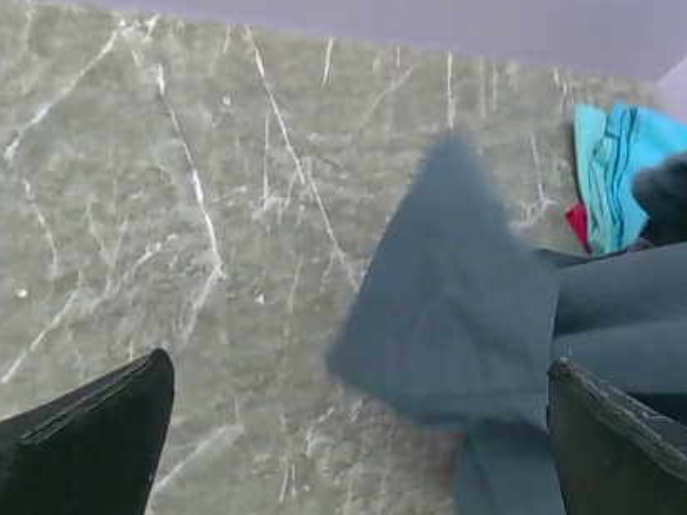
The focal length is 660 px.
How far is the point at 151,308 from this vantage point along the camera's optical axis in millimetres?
517

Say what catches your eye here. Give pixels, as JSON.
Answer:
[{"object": "shirt", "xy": [520, 343]}]

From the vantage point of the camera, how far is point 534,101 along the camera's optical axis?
794mm

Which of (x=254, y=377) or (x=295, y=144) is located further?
(x=295, y=144)

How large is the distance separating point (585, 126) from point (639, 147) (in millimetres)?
69

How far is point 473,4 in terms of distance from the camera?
0.713 meters

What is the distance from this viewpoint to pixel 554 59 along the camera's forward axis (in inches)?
32.62

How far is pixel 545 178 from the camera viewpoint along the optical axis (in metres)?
0.747

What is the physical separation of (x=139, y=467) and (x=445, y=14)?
0.679 meters

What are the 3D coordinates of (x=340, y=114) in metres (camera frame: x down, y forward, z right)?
(-0.143, 0.669, -0.002)

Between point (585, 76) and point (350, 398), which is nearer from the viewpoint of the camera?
point (350, 398)

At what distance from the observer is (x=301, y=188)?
2.020 feet

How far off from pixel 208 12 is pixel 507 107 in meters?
0.348

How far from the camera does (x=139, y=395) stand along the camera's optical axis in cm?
13.1

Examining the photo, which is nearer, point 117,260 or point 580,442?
point 580,442

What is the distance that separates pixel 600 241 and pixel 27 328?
55.6 centimetres

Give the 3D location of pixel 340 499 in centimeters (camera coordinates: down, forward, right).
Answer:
(19.1, 50.9, -0.2)

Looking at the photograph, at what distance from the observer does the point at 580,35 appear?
2.610ft
